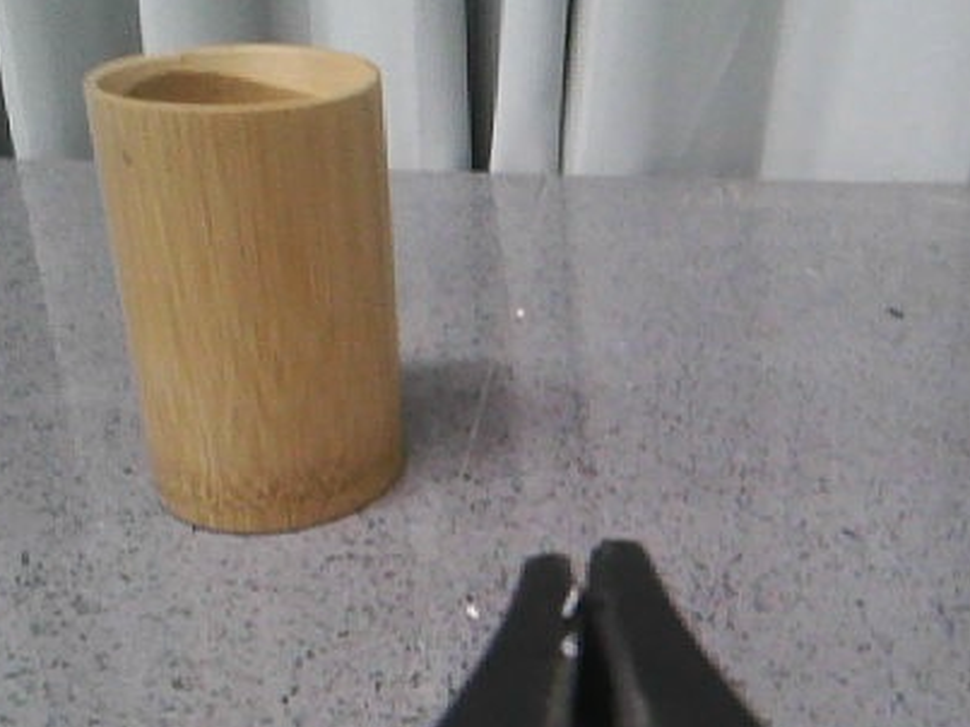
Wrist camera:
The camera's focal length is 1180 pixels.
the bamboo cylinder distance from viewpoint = 11.7 inches
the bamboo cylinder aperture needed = 2.9 inches
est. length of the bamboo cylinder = 5.8 inches
